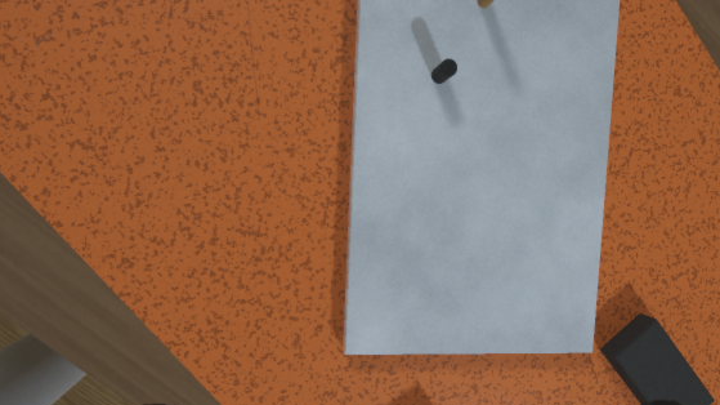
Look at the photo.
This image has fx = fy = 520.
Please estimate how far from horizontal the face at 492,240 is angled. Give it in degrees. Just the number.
0
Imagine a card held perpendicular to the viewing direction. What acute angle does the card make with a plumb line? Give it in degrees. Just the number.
83
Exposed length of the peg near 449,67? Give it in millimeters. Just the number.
15
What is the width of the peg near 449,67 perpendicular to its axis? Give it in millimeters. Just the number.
7
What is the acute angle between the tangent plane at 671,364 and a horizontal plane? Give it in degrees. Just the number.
0
